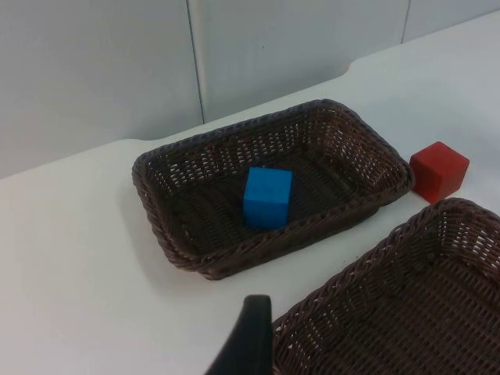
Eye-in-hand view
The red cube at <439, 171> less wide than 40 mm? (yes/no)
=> No.
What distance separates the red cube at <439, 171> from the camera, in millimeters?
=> 570 mm.
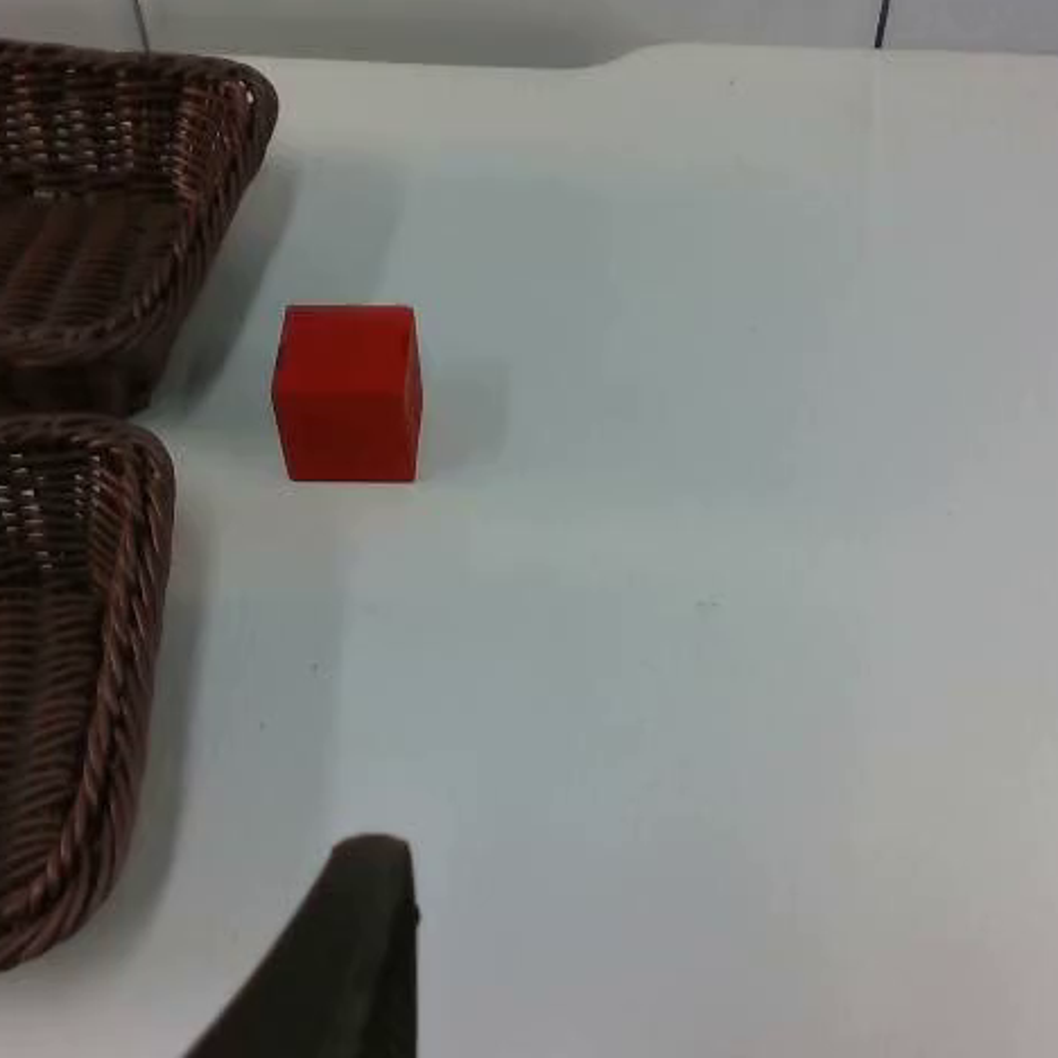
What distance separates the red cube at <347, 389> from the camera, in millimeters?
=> 496 mm.
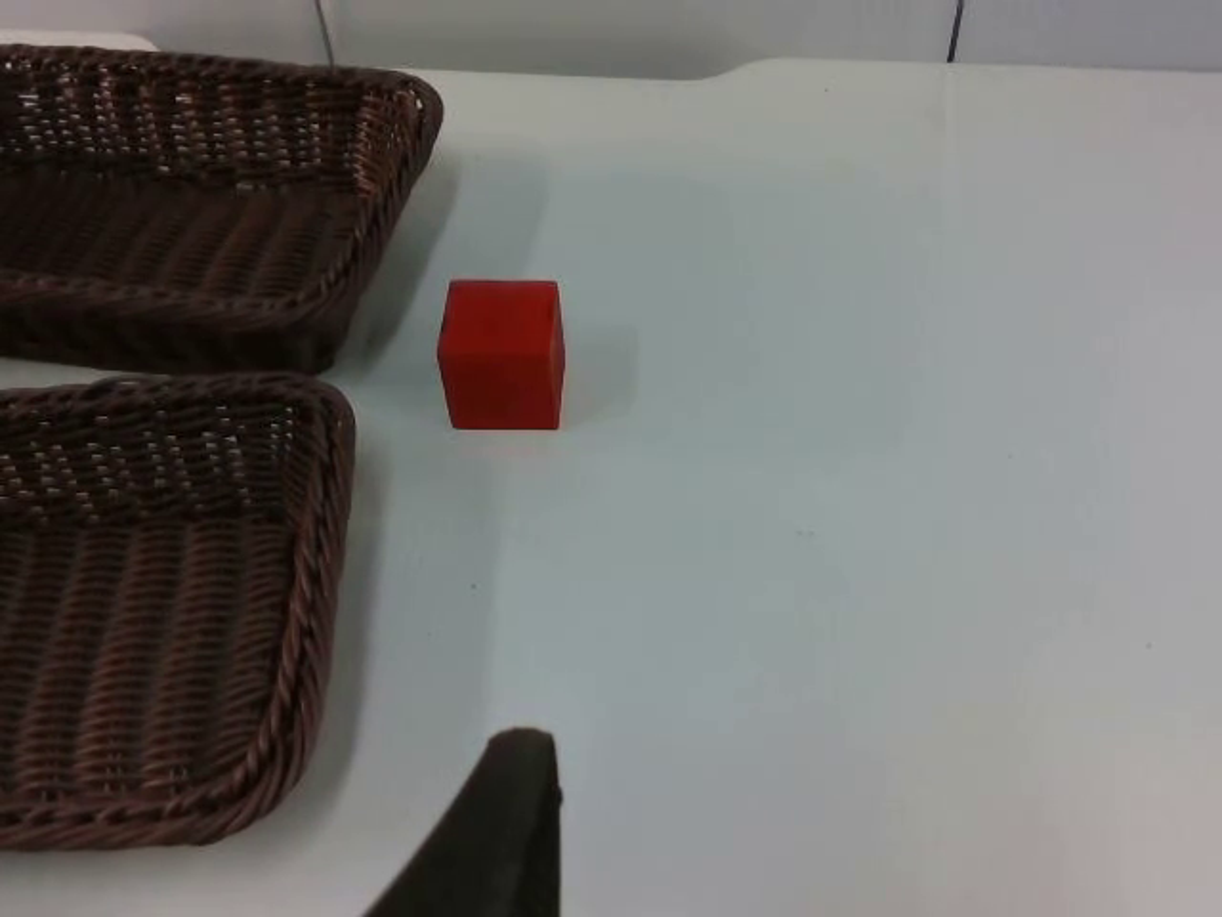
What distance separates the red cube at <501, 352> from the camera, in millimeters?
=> 496 mm.
